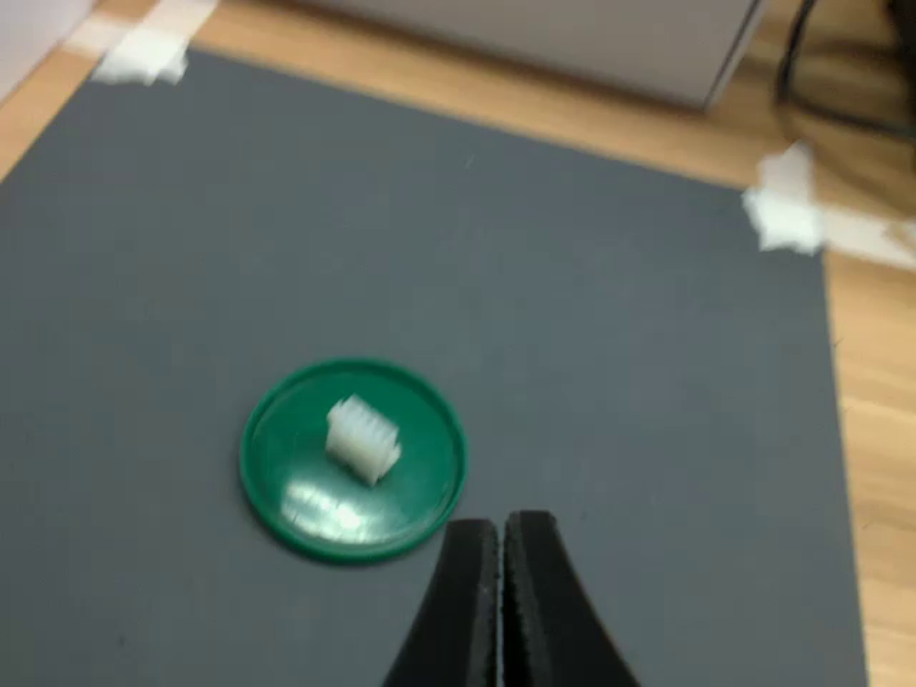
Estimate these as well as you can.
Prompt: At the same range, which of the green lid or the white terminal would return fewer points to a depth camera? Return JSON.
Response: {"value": "the white terminal"}

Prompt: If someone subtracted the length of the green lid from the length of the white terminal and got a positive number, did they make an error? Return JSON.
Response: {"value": "yes"}

